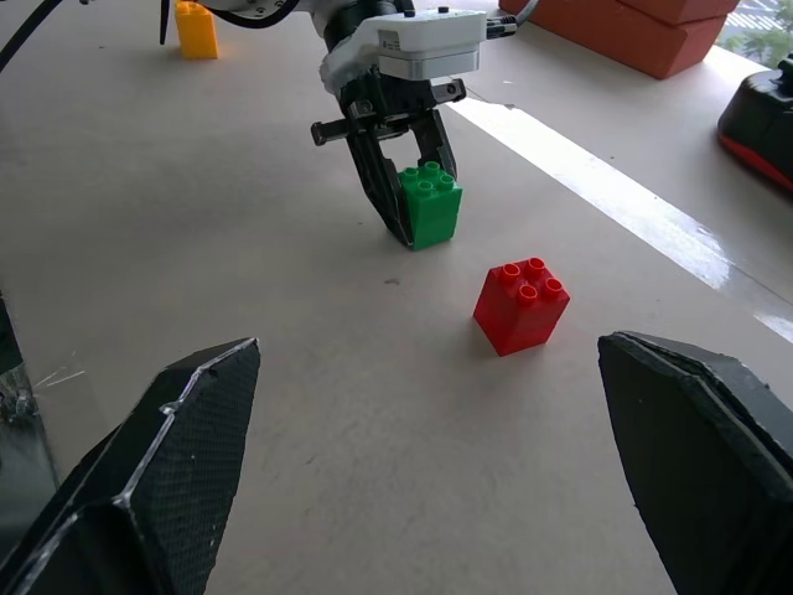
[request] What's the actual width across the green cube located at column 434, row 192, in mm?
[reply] 31 millimeters
